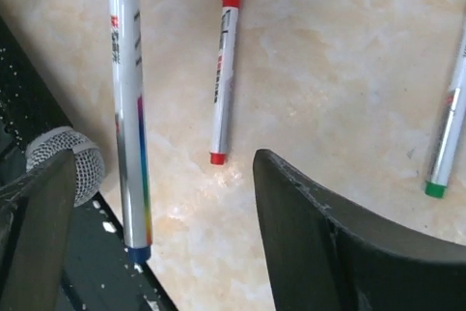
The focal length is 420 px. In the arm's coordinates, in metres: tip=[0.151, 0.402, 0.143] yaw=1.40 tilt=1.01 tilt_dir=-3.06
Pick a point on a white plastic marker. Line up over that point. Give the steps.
White plastic marker: at (129, 98)
Spot straight below the gripper: (165, 157)
Error right in the picture ≈ -0.008 m
Error up in the picture ≈ 0.020 m
Picture right, in the arm's axes = (cos(yaw), sin(yaw)) = (cos(1.40), sin(1.40)) = (0.170, 0.985)
Picture up, in the arm's axes = (-sin(yaw), cos(yaw)) = (-0.985, 0.170)
Move = error right × picture right + error up × picture up = -0.008 × (0.170, 0.985) + 0.020 × (-0.985, 0.170) = (-0.021, -0.004) m
New position = tip + move = (0.151, 0.402) + (-0.021, -0.004) = (0.130, 0.398) m
Distance to move = √((-0.021)² + (-0.004)²) = 0.021 m
Already lined up (within 0.02 m)? 0.021 ≥ 0.02, so no
